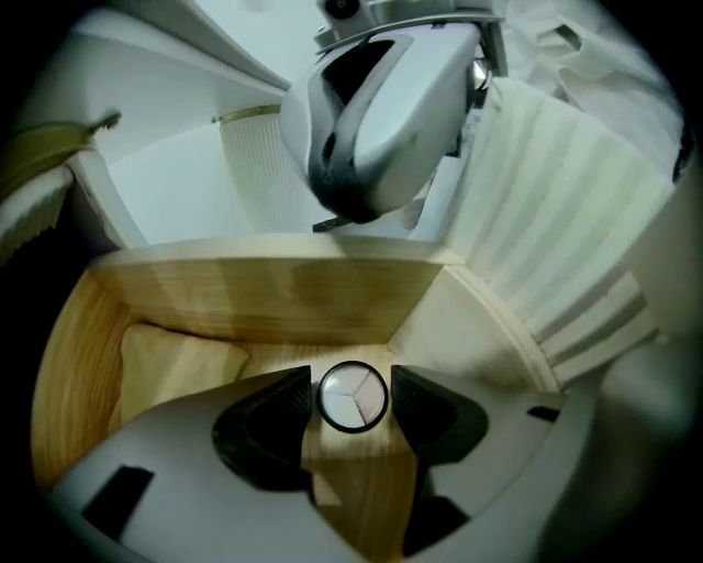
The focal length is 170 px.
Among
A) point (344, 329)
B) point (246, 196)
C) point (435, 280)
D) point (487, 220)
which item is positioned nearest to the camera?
point (487, 220)

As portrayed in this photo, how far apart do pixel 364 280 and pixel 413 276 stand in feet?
0.077

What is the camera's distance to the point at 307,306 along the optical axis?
0.291 feet

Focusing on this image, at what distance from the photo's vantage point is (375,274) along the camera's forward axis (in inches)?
2.86

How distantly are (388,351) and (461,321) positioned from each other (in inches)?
3.30

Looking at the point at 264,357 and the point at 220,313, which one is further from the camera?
the point at 264,357

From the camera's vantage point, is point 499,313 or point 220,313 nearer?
point 499,313

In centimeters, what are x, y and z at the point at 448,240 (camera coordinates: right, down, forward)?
(4.9, -2.1, 7.4)

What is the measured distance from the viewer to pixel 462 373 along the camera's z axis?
7.5 centimetres

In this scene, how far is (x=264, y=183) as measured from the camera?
457mm

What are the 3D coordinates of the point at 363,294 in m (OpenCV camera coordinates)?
(0.007, 0.006, 0.083)

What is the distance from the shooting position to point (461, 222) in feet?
0.211

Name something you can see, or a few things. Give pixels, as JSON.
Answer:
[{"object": "small round compact", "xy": [353, 395]}]

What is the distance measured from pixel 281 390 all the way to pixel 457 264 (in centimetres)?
9.9

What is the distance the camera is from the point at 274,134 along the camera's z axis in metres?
0.362

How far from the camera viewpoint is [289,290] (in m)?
0.078

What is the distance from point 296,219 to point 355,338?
57.9cm

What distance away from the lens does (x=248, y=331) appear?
111mm
